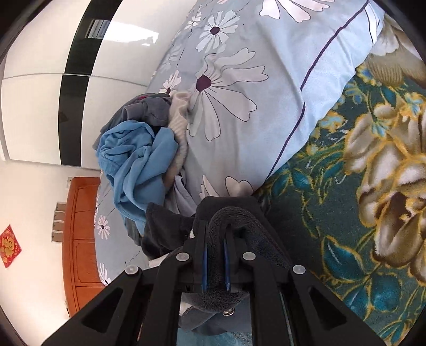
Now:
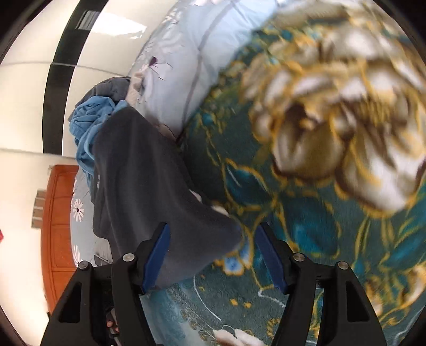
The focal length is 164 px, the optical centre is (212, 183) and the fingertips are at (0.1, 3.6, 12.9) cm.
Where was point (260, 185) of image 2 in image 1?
[359, 265]
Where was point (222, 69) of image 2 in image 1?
[320, 119]
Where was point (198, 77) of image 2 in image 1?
[296, 129]
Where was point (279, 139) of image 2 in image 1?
[381, 228]
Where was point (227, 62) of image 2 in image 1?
[326, 112]
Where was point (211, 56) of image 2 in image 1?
[314, 103]
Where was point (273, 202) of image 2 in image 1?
[365, 278]
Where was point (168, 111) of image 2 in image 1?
[252, 164]
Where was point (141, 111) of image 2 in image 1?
[199, 148]
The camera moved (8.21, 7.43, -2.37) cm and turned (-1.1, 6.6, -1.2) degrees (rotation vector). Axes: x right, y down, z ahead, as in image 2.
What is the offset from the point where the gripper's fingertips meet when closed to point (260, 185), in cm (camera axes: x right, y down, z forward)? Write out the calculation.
Match in image 1: (359, 265)
Lens distortion: too large to triangulate
Estimated depth ≈ 13.0 cm
Right of the camera = (x − centre x) × depth ÷ focal length = (260 − 212) × 13.0 ÷ 164 = 3.8 cm
Down from the camera = (y − centre y) × depth ÷ focal length = (185 − 183) × 13.0 ÷ 164 = 0.2 cm
Offset = (right, down, depth) − fingertips = (3.8, 0.2, 13.0) − (0.1, 3.6, 12.9) = (3.7, -3.4, 0.1) cm
Would closing now pinch that exact spot? no
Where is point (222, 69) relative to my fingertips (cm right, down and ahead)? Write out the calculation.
Match in image 1: (320, 119)
Lens distortion: too large to triangulate
Estimated depth ≈ 16.7 cm
Right of the camera ≈ 1.3 cm
Down from the camera ≈ -14.1 cm
Offset = (right, down, depth) − fingertips = (1.3, -14.1, 16.7) − (0.1, 3.6, 12.9) = (1.2, -17.7, 3.8) cm
Would closing now pinch that exact spot? no
